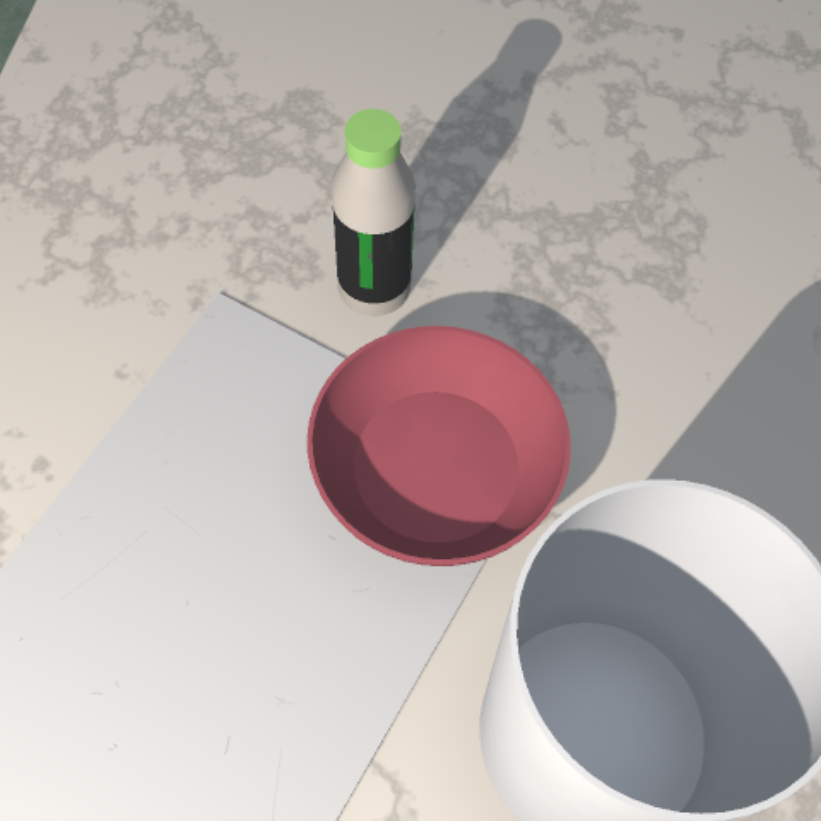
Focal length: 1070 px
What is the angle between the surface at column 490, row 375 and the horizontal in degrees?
~54 degrees
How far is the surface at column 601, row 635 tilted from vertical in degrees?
~90 degrees
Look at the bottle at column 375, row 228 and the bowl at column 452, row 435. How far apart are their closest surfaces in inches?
~1.6 inches
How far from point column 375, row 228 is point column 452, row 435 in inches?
~5.2 inches
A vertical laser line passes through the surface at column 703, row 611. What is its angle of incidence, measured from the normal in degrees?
~89 degrees
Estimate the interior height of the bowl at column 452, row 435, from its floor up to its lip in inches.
~1.4 inches
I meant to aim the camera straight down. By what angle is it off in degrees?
~27 degrees
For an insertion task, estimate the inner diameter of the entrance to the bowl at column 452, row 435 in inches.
~5.6 inches
